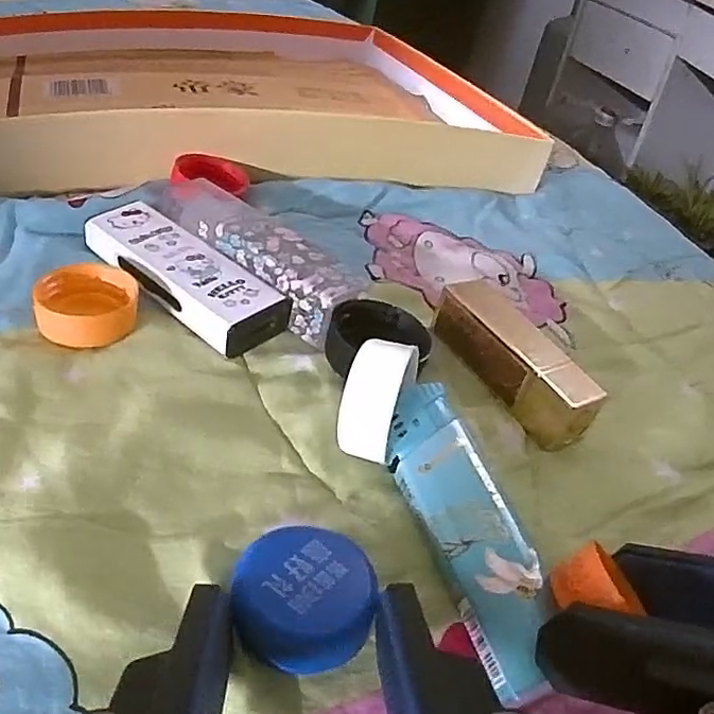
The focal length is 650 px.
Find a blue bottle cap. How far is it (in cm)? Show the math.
Location: (305, 591)
Edges: (304, 526), (304, 674)
Apparent span = 674 − 526 = 148 px
Actual span ≈ 3.0 cm
Distance = focal length × actual span / apparent span = 650 × 3.0 / 148 = 13.2 cm
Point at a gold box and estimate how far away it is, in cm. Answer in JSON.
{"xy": [523, 366], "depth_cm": 17.8}
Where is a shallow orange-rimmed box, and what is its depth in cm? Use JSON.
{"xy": [475, 141], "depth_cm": 27.8}
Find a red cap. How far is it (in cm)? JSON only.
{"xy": [193, 164], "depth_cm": 23.8}
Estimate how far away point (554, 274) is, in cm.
25.5
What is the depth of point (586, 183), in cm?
35.4
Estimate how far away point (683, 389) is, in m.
0.215
